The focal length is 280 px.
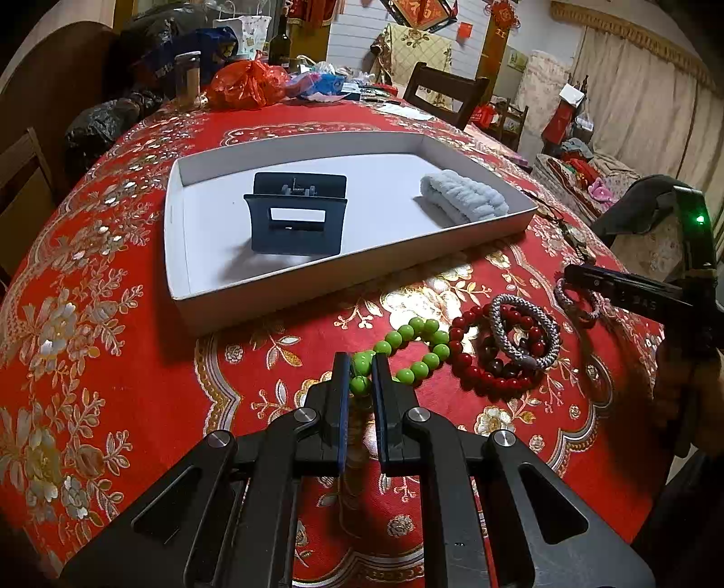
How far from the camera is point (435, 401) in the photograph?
0.441 ft

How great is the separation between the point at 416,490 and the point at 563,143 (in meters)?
3.565

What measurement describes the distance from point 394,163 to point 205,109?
1.882ft

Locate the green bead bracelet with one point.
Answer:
[409,346]

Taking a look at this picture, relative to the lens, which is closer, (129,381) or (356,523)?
(356,523)

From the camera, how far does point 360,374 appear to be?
0.129 meters

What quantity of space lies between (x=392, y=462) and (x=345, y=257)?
0.355 feet

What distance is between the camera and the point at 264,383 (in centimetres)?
12.9

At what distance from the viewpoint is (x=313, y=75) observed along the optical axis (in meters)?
0.518

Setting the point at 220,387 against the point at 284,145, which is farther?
the point at 284,145

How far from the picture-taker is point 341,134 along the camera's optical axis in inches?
11.98

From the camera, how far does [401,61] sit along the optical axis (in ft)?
6.609

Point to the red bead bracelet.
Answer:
[475,362]

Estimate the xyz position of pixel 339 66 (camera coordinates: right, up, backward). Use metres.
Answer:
(-0.070, 0.860, -0.784)

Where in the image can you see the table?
[113, 362]

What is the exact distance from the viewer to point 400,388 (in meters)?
0.093

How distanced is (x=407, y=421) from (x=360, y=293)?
11.0 cm

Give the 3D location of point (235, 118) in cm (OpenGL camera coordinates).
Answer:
(-24.8, 36.2, -44.6)

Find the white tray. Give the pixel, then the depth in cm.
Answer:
(316, 289), 16.1 cm

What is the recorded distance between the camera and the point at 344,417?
0.079 meters

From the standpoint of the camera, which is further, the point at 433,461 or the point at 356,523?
the point at 356,523
